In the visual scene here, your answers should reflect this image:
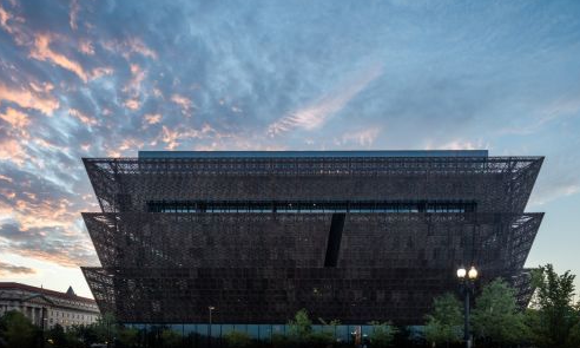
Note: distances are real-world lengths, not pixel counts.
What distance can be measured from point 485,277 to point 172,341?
153 feet

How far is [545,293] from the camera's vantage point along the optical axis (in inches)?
1451

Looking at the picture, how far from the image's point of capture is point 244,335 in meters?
76.1

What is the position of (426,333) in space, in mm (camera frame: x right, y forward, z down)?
(17362, 67285, 20312)

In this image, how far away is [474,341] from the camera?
6923 centimetres

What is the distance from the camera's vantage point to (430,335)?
65.0m

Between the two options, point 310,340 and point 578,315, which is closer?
point 578,315

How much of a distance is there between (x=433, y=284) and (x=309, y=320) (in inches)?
748

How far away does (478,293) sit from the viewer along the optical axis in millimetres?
76900

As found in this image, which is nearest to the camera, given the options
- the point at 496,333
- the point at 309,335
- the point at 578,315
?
the point at 578,315

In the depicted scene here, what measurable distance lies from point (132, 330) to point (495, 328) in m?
50.3

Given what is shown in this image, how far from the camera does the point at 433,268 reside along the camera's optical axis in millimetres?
77260

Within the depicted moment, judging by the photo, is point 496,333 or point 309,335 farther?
point 309,335

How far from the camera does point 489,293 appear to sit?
63328 millimetres

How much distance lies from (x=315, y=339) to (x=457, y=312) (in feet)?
64.7

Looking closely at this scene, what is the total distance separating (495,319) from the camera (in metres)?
59.0

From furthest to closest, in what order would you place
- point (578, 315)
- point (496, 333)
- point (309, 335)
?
point (309, 335) → point (496, 333) → point (578, 315)

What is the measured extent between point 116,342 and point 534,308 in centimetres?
6067

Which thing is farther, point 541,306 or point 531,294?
point 531,294

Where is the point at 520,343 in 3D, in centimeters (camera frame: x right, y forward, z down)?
(3066, 6962, 2260)

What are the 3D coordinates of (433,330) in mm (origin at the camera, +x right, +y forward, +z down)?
(17665, 65053, 19355)

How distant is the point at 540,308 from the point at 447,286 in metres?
40.1

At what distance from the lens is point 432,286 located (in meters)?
78.4
